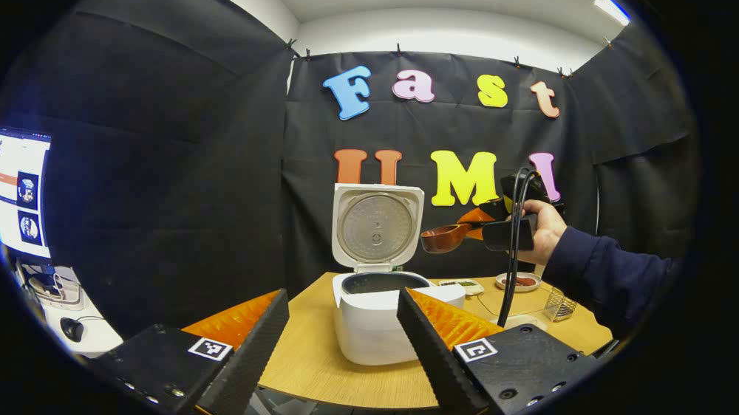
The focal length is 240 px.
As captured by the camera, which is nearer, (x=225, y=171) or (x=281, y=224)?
(x=225, y=171)

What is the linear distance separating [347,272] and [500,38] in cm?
205.9

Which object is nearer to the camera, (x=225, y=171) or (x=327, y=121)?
(x=225, y=171)

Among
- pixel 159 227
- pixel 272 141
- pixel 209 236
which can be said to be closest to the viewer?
pixel 159 227

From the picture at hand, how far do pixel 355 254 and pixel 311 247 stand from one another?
54.9cm

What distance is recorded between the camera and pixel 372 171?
1.08 m

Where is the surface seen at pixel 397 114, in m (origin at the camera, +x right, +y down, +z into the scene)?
(0.148, -0.522, 1.083)

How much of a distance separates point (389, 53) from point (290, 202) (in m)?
1.09

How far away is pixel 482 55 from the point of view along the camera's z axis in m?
1.08

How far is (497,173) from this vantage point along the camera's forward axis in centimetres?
100.2

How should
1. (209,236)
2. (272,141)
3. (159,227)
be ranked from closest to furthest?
(159,227) < (209,236) < (272,141)

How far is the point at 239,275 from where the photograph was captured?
85.0 cm

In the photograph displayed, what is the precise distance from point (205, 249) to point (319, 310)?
497mm

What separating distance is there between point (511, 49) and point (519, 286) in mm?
1641

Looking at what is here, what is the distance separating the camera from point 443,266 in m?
0.99

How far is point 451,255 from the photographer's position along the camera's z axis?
0.99 meters

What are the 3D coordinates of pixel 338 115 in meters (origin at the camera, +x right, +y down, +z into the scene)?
(-0.150, -0.523, 1.097)

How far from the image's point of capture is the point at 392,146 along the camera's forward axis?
1.08 m

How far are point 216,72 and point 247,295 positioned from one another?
1079 mm

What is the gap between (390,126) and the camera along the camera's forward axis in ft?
3.56

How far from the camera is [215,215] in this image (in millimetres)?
756

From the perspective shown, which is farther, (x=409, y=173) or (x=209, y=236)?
(x=409, y=173)

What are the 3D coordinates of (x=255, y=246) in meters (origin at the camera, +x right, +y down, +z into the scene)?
(-0.494, 0.202, 0.937)
